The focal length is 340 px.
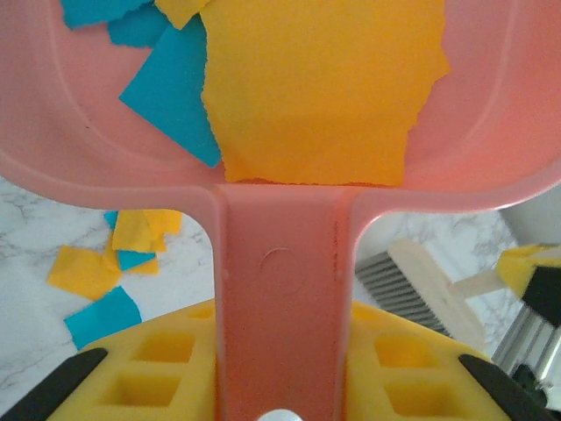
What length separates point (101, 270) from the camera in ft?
1.04

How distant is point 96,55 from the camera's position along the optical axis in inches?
3.41

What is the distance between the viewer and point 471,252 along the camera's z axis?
23.29 inches

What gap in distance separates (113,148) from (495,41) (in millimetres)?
101

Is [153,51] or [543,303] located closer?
[153,51]

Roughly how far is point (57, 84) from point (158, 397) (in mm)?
76

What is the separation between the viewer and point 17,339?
0.905 feet

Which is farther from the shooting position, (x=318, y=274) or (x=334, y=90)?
(x=334, y=90)

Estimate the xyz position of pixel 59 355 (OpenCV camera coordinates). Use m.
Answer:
(-0.185, 0.123, 0.285)

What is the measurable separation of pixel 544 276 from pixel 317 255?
0.32 metres

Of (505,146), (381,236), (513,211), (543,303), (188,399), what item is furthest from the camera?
(513,211)

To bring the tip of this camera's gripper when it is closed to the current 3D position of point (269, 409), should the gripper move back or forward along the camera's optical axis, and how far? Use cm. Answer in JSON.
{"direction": "back", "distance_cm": 2.3}

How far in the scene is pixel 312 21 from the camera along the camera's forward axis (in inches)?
3.34

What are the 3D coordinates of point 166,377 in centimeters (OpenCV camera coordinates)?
(-2.1, 3.1, 6.2)

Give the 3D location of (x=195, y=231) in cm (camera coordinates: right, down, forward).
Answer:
(-9.1, 2.4, 37.2)

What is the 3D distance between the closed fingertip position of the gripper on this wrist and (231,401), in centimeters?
2.8

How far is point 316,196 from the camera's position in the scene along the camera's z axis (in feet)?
0.21

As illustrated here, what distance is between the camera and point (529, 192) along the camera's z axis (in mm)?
62

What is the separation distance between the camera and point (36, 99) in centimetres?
7.8

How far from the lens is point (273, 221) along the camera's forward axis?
0.215 ft

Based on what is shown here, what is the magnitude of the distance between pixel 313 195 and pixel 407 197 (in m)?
0.02

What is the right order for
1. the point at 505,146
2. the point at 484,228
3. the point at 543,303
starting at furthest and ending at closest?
the point at 484,228 → the point at 543,303 → the point at 505,146

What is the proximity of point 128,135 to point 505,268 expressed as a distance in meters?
0.35

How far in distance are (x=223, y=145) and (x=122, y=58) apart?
34 millimetres

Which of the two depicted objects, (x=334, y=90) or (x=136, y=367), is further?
(x=334, y=90)

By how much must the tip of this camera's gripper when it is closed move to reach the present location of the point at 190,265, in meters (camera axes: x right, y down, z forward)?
(-0.094, 0.029, 0.264)

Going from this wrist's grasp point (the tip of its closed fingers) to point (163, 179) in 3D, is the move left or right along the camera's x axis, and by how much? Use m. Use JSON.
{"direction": "left", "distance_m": 0.030}
